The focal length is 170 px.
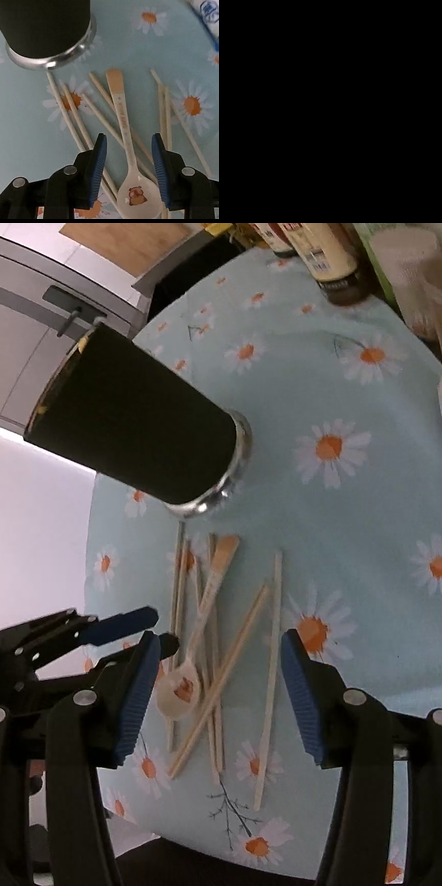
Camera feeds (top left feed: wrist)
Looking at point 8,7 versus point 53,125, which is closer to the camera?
point 8,7

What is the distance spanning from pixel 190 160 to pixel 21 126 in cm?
18.0

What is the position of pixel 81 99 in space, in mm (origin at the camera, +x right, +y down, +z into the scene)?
(-29, -10, 173)

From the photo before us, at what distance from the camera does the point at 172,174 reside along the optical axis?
7.7 cm

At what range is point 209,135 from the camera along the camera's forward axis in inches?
6.84

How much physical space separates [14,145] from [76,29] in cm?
13.3

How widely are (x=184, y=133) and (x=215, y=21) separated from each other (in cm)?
17.7

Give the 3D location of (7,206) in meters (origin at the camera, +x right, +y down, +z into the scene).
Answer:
(-0.047, 0.044, 0.059)

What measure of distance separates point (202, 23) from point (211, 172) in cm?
22.1

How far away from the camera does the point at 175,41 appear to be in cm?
20.4

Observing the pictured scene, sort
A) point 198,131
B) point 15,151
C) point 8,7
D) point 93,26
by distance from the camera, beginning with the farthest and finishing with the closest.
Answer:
point 93,26 → point 198,131 → point 15,151 → point 8,7

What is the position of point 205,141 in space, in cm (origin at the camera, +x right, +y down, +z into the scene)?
(10.7, 3.8, 17.2)

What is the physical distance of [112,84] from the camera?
0.570 feet

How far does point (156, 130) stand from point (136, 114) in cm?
2.6

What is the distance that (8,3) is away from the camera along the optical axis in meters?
0.094

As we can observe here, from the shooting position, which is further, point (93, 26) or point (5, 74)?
point (93, 26)

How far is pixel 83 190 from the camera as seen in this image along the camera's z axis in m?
0.074

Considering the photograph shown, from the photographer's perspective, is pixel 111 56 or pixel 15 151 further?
pixel 111 56

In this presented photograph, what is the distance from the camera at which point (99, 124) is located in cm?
16.8

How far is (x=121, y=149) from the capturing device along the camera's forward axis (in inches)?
6.44

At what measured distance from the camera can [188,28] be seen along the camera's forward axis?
21.3 cm

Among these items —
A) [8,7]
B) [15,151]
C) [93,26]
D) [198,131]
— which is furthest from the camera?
[93,26]

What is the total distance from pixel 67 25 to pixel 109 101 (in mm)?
85
